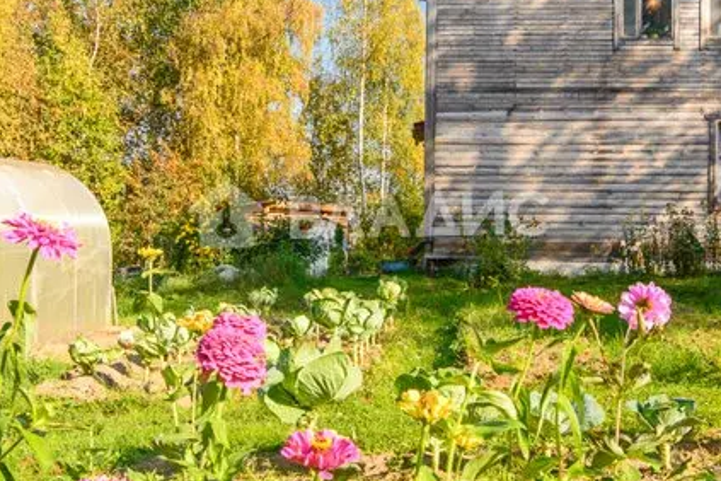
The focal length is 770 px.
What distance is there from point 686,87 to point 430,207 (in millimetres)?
5024

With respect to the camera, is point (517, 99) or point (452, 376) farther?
point (517, 99)

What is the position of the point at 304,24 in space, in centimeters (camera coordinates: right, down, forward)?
(-153, -589, 2079)

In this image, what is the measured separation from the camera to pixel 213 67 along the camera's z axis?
1894 cm

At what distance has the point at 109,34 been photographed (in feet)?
73.6

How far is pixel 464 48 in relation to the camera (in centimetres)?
1376

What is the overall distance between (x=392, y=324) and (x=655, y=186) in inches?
297

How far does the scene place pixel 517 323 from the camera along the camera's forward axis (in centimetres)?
168

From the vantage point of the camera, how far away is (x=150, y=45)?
22.7 m

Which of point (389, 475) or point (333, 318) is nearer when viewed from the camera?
point (389, 475)

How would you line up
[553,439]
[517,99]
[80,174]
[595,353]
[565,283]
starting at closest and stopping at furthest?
[553,439], [595,353], [565,283], [517,99], [80,174]

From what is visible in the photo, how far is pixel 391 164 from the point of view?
26230 mm

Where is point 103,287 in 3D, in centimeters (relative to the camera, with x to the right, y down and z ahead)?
(-353, 63, 1066)

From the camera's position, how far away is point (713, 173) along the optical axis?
1363 cm

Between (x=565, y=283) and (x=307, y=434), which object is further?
(x=565, y=283)

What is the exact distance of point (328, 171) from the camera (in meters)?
25.4

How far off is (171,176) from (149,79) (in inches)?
254

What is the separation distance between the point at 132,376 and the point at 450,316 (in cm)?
344

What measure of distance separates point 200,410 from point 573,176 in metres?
13.0

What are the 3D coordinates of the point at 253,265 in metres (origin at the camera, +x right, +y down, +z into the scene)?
(-1.99, 0.44, 14.36)

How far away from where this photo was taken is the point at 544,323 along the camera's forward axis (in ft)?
5.08

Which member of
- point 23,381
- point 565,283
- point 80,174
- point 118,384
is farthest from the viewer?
point 80,174

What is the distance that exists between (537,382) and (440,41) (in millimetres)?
12622
